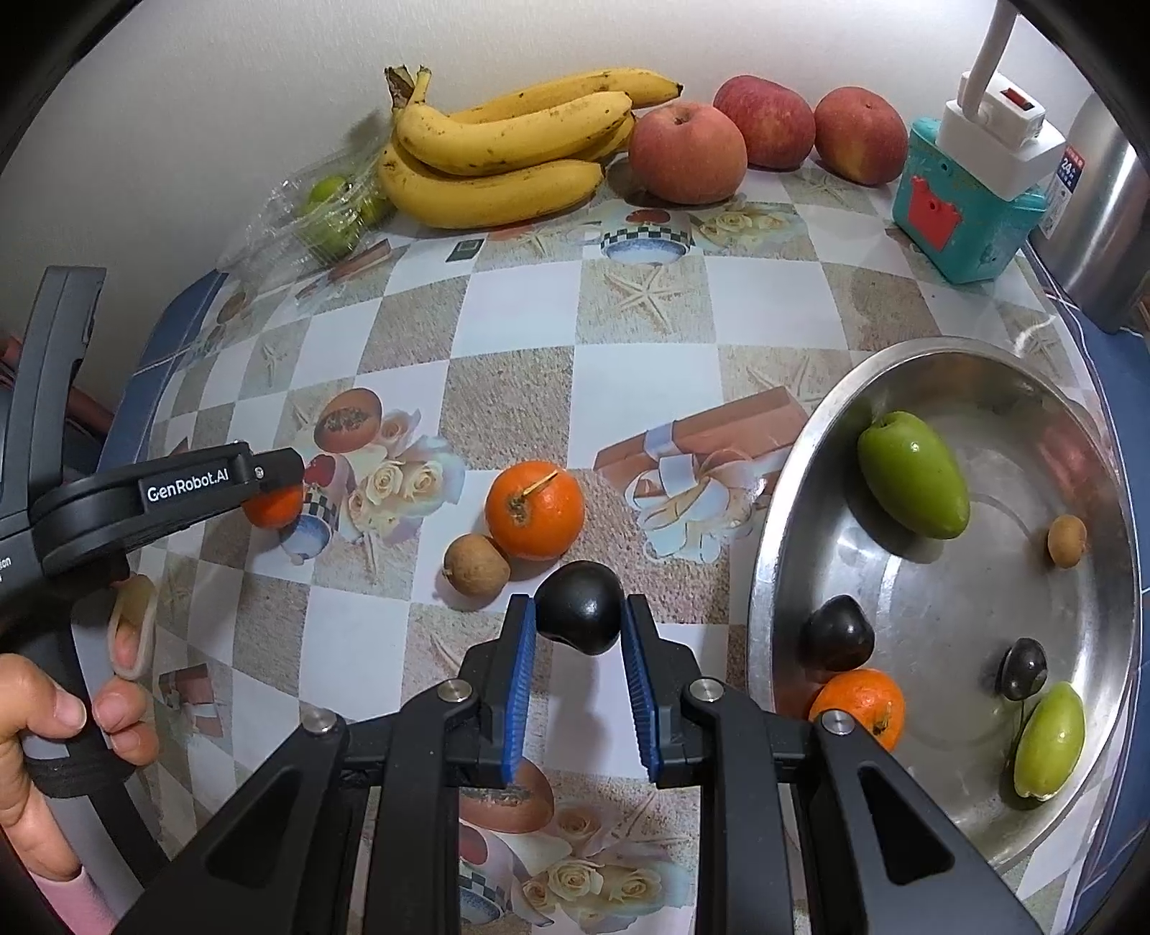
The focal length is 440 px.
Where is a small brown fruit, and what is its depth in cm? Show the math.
Position in the image: (475, 565)
Edges: (451, 543), (500, 593)
Apparent size = √((500 - 451)² + (593 - 543)²) = 70 px
True size ≈ 2.7 cm
Distance from the camera = focal length · true size / apparent size = 440 · 2.7 / 70 = 17.0 cm
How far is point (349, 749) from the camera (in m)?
0.062
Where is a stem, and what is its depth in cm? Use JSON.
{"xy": [540, 483], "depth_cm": 15.1}
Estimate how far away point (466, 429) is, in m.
0.204
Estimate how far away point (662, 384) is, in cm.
18.7
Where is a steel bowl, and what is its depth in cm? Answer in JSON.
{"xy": [806, 504], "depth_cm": 13.5}
